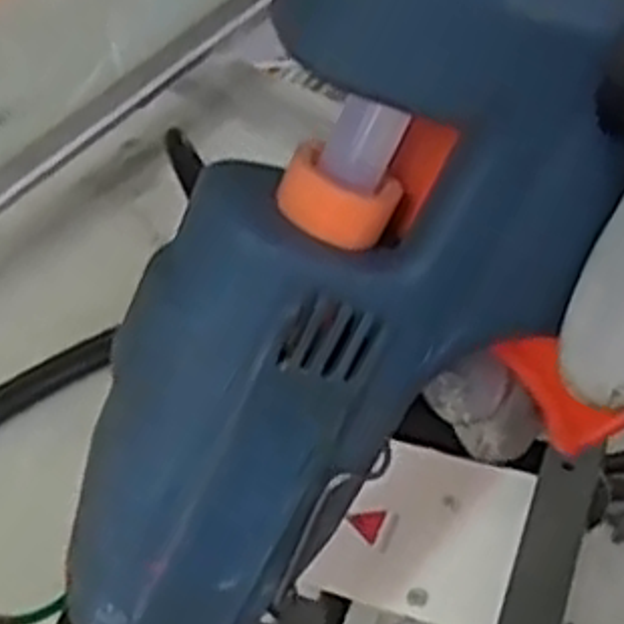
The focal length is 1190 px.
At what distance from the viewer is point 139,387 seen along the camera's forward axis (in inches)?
8.16

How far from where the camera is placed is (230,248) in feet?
0.614

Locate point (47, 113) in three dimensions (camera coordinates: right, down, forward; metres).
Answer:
(-0.161, -0.120, 0.711)

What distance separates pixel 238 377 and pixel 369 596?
5.29 inches

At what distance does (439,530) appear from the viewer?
0.317 m

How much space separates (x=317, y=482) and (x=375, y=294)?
0.042m

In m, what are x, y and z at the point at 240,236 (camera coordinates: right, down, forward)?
(-0.011, -0.012, 0.186)

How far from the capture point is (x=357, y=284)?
0.190 m

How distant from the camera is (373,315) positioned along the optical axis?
19.3 cm

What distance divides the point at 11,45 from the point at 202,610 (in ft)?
1.933

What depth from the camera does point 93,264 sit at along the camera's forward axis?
0.578 meters

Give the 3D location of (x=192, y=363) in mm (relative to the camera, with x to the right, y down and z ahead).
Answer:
(-20, 9, 199)

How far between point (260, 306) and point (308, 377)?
0.052 feet

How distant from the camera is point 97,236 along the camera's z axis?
1.938 ft

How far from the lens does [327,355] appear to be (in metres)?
0.196

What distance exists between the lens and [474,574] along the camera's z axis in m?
0.309
